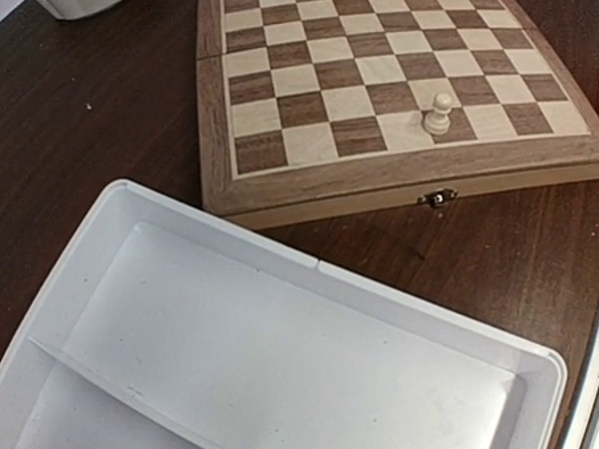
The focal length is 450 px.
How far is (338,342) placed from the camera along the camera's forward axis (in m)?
0.232

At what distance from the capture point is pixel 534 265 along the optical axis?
9.82 inches

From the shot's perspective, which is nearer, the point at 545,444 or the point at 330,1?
the point at 545,444

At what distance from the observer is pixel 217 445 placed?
206mm

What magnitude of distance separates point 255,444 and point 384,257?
129 mm

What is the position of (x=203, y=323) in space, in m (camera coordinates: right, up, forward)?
(-0.054, -0.055, 0.242)

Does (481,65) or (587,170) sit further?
(481,65)

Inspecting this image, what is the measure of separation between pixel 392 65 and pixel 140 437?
291 mm

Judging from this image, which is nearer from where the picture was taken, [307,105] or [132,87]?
[307,105]

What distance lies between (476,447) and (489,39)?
0.988ft

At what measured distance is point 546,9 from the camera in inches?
15.31

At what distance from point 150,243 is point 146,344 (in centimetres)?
6.5

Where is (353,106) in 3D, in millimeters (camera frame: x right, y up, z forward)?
(35, 78, 287)

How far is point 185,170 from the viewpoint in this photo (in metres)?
0.302

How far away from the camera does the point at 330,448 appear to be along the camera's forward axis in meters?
0.205

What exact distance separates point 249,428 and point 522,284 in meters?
0.178

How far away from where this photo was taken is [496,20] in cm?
33.5

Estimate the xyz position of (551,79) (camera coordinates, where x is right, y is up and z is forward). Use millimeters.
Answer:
(192, 118, 297)

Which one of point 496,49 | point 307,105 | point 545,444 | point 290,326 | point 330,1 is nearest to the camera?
point 545,444

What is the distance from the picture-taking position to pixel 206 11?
1.178 ft

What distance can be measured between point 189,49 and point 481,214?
279 millimetres

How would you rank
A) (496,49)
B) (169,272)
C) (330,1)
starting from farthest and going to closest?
(330,1) > (496,49) > (169,272)

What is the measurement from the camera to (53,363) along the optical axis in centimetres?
23.3
